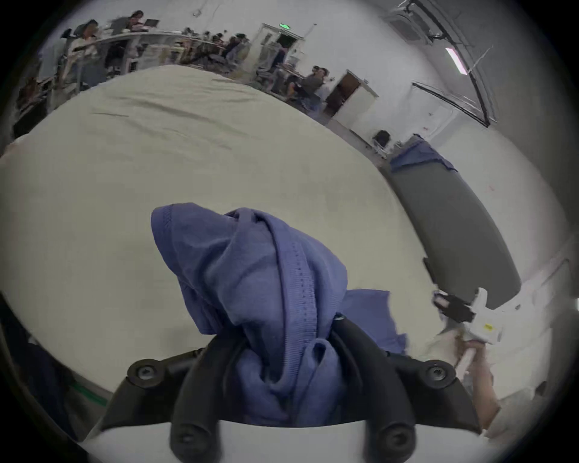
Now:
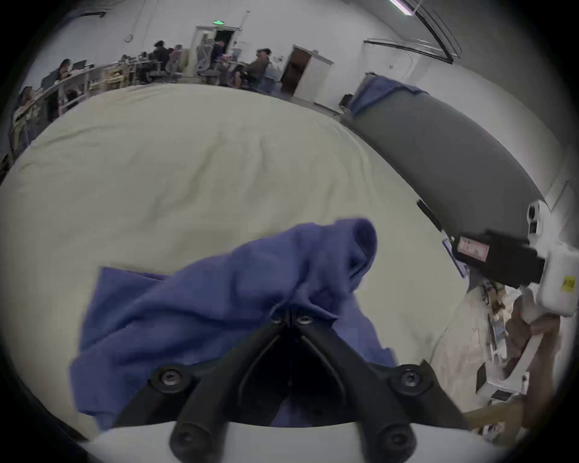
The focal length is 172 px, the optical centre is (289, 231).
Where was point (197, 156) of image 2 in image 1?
[312, 203]
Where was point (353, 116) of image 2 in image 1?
[392, 169]
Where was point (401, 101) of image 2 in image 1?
[436, 173]
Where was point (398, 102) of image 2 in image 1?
[433, 173]
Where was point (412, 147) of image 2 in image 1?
[432, 214]
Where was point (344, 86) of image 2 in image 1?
[382, 122]
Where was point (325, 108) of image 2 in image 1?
[358, 138]
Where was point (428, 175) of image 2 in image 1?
[437, 239]
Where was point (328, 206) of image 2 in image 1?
[376, 257]
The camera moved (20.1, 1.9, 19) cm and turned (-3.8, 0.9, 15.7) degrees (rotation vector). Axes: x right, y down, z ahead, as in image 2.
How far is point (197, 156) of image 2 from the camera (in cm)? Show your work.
In image 1: (312, 203)
Lens distortion: too large to triangulate
Estimated depth ≈ 27.2 cm
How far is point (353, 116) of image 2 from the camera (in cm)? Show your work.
In image 1: (392, 169)
Lens distortion: too large to triangulate
Estimated depth ≈ 102.0 cm
